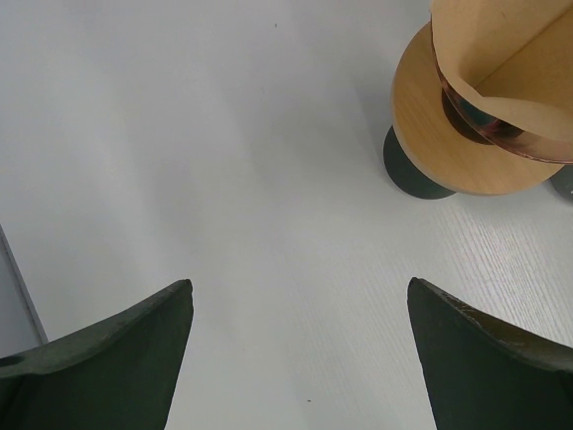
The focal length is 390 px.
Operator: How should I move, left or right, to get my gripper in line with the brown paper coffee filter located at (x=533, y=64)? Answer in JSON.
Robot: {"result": "right"}
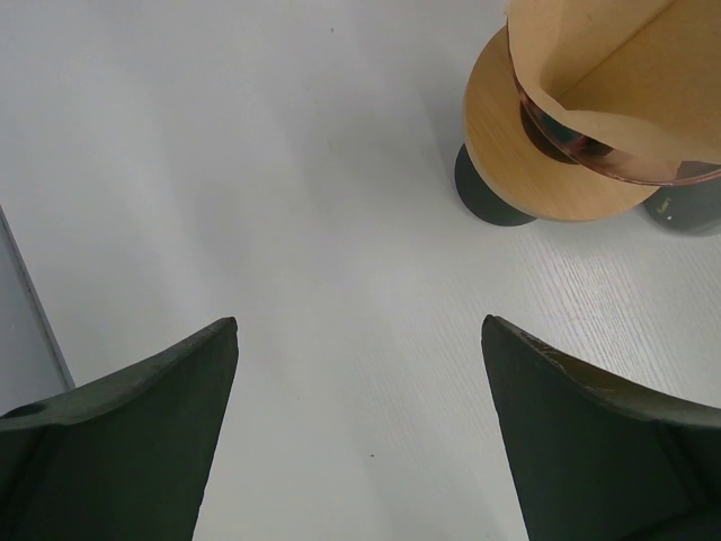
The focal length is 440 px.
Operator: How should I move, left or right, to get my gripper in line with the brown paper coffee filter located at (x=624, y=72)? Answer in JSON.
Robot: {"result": "right"}
